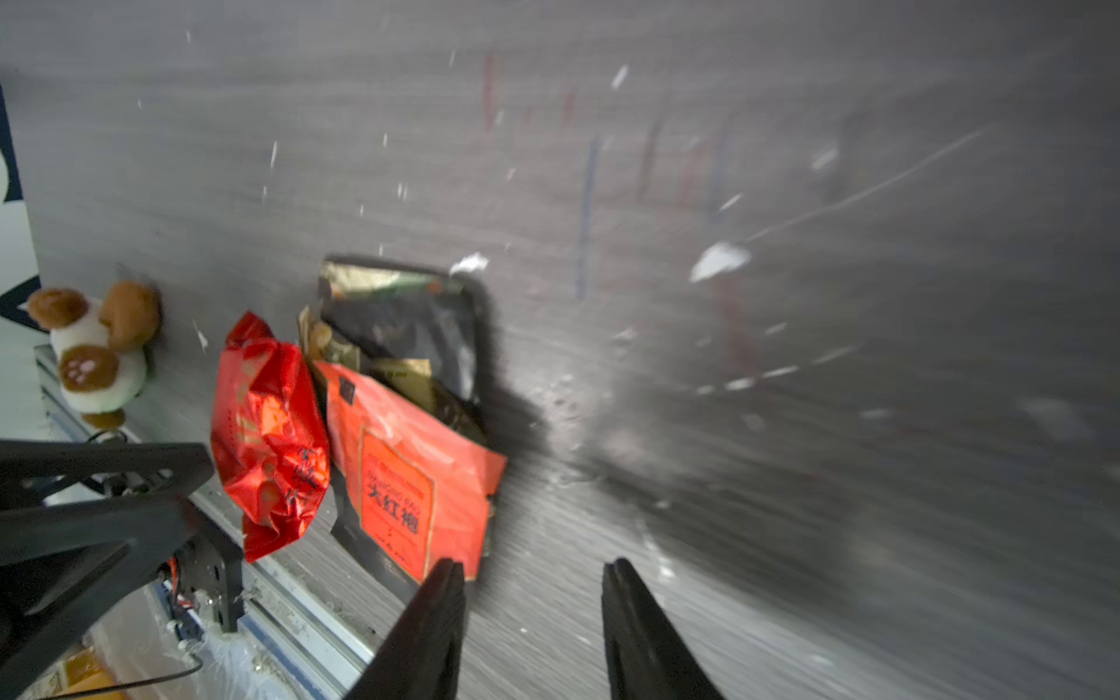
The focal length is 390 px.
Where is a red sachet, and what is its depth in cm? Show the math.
Pixel: (270, 445)
Edges: (237, 323), (295, 539)
Apparent span = √((295 - 237)² + (539 - 323)²) = 224 px
Physical span ≈ 8.6 cm
Depth = focal length × physical span / apparent span = 390 × 8.6 / 224 = 15.0 cm
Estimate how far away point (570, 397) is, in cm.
12.0
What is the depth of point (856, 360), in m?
0.084
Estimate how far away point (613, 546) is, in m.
0.122
